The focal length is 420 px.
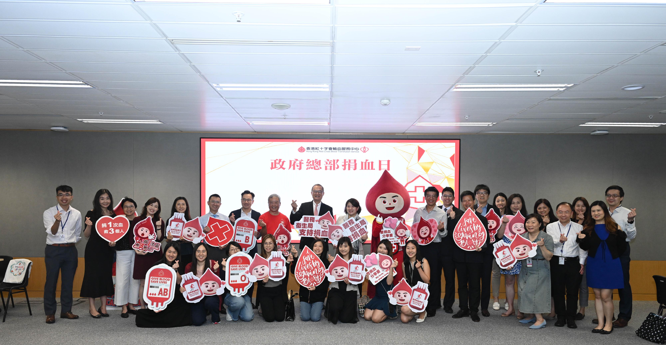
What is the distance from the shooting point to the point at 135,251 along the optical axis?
4.98 meters

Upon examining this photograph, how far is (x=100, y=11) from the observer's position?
253 cm

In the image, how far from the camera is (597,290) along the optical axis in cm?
448

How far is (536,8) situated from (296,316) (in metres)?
4.08

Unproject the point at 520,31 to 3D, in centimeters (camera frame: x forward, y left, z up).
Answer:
(280, -125, 94)

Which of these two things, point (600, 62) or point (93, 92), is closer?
point (600, 62)

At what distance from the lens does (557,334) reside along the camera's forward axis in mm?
4461

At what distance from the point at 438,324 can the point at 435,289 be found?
18.3 inches

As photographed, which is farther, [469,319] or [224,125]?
[224,125]

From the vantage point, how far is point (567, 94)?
14.8ft

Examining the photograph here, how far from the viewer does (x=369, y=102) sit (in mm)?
4922

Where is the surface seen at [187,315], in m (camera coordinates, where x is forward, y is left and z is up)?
(4.63, 1.60, -1.58)

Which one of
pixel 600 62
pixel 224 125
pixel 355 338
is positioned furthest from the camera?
pixel 224 125

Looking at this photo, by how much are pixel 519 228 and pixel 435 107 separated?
1.74 metres

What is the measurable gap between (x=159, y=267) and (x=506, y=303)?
4367 mm

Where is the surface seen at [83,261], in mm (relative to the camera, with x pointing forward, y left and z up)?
(6484, 3853, -1372)

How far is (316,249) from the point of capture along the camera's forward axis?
4863 millimetres

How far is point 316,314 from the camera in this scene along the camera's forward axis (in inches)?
189

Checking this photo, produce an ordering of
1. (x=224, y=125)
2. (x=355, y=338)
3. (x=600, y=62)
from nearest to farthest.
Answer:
(x=600, y=62), (x=355, y=338), (x=224, y=125)

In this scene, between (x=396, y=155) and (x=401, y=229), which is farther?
(x=396, y=155)

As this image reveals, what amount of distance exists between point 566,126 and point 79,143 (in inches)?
312

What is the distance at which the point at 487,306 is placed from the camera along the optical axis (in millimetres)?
5176

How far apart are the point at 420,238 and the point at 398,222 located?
0.33 metres
